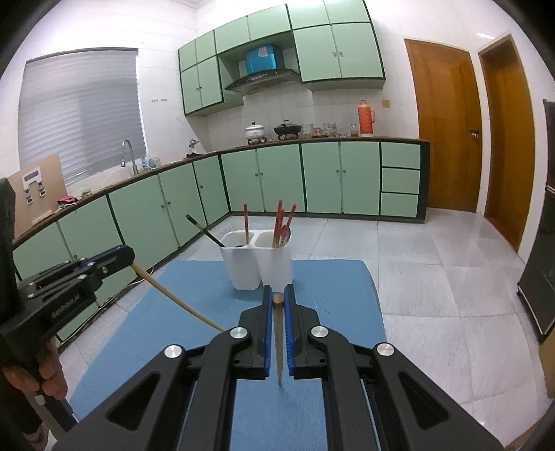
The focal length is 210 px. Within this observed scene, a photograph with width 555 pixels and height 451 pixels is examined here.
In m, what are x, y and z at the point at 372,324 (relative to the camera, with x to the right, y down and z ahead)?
(0.172, 0.161, 0.337)

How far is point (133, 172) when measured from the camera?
1.690 meters

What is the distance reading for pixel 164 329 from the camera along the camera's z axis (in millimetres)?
376

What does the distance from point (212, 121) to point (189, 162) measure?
3.995ft

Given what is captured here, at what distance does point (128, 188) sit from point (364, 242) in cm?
183.3

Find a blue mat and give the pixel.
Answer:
(333, 288)

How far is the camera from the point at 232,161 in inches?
85.20

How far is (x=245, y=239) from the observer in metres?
0.471

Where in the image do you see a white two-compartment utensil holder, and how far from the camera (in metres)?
[253,264], 0.440 metres

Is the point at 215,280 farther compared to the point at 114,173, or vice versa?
the point at 114,173

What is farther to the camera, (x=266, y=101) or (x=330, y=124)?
(x=266, y=101)

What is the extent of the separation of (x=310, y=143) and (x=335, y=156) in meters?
0.256

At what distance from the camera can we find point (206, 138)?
2.650 metres

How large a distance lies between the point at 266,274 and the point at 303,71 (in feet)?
6.452

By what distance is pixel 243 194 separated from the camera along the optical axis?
230.9 centimetres

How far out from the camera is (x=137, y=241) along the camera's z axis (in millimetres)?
1369

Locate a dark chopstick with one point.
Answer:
(204,231)

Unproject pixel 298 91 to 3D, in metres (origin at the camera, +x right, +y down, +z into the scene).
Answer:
(0.236, -1.651, 2.028)

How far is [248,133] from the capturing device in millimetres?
2145

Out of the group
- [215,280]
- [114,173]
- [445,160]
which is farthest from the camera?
[445,160]
